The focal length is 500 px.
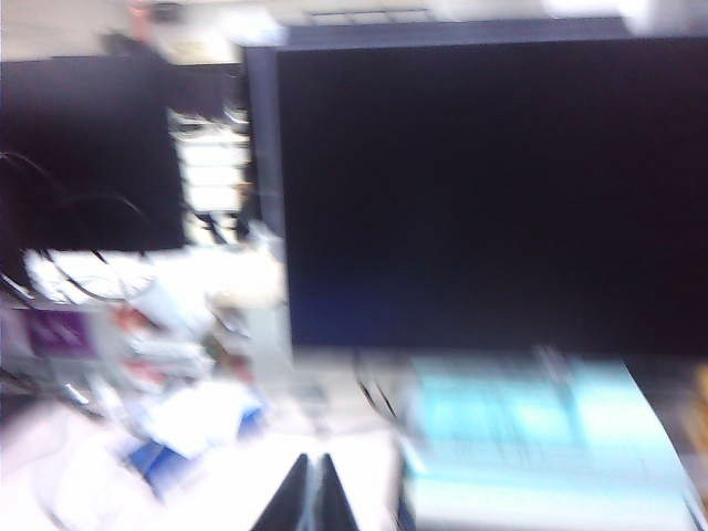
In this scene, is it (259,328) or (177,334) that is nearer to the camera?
(259,328)

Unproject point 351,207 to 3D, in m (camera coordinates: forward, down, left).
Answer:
(0.460, -0.052, 0.008)

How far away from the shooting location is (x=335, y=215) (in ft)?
1.524

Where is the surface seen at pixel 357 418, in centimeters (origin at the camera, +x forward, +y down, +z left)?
(71.8, 22.1, 0.4)

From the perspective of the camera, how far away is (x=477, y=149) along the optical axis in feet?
1.407

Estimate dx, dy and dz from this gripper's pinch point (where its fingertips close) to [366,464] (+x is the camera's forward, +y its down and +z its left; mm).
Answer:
(539, 215, -17)

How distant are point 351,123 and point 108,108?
0.489 metres

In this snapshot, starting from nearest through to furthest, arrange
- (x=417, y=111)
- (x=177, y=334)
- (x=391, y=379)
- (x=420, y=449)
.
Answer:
(x=417, y=111), (x=420, y=449), (x=391, y=379), (x=177, y=334)

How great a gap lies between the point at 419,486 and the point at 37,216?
72.2 centimetres

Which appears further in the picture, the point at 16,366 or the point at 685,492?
the point at 16,366

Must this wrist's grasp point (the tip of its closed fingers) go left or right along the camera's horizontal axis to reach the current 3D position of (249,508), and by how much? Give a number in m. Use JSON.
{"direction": "left", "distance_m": 0.117}

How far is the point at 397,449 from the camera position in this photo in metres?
0.657

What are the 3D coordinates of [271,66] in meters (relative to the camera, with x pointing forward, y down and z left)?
(0.433, -0.169, 0.076)

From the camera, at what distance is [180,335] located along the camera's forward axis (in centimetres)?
85.4

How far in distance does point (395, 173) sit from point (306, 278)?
13.5cm

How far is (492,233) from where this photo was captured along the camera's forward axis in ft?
1.479

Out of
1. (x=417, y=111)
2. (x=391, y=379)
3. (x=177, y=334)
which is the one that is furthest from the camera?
(x=177, y=334)

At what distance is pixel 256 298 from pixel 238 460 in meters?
0.249

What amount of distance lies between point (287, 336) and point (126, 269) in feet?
1.631

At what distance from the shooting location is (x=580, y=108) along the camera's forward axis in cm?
40.9

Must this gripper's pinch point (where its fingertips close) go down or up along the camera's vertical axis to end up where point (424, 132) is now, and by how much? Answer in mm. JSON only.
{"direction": "up", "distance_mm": 150}

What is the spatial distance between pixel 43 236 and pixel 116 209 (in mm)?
142

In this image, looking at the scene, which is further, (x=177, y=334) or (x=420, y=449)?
(x=177, y=334)

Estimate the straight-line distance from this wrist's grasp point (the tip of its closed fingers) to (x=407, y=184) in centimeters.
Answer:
37.0

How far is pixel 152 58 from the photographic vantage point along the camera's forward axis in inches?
28.27

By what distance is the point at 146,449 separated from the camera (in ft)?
2.107

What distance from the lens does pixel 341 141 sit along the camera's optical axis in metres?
0.442
